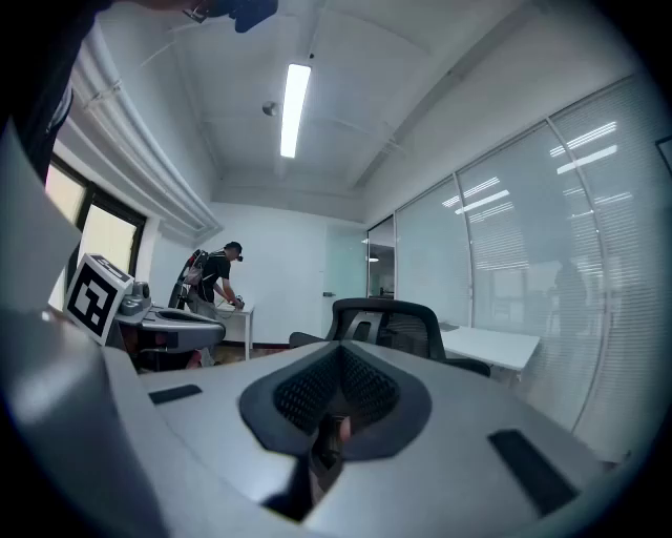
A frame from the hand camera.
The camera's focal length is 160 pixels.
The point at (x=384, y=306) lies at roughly 35.1 cm from the camera.
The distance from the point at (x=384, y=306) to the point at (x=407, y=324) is 7.1 cm.
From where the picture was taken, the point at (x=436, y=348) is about 32.8 cm away.
